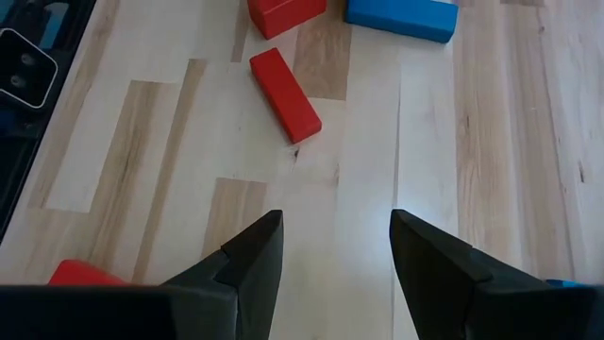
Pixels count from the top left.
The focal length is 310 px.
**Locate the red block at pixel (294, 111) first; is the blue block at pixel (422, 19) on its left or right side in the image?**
Right

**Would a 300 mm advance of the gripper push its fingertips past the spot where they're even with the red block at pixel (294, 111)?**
Yes

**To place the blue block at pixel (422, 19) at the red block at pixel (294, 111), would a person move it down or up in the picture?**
Down

